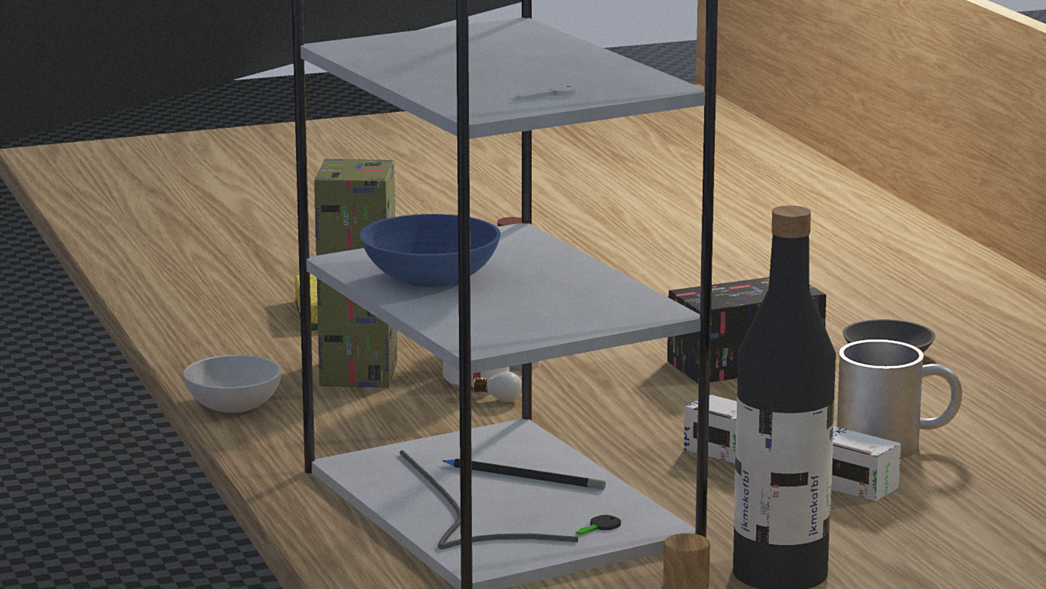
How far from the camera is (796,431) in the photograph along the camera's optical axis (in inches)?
84.05

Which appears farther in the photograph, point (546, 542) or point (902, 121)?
point (902, 121)

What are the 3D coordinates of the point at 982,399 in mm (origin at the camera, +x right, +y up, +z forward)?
(429, -98, 2584)

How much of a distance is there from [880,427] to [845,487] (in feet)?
0.29

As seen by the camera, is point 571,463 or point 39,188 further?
point 39,188

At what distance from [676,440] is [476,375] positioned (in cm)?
22.0

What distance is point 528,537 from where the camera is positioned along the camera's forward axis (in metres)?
2.25

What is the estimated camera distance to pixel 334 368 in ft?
8.57

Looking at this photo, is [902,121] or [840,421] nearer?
[840,421]

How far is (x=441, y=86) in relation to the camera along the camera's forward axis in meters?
2.16

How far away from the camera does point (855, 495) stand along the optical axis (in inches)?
92.90

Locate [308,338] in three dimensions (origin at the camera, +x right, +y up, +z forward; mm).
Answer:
(-183, -37, 2372)

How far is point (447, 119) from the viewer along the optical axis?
2070 millimetres

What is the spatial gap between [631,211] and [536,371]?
54.4 cm

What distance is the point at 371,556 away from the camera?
7.357ft

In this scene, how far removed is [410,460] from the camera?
2.40 m

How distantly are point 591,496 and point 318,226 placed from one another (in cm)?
41.3
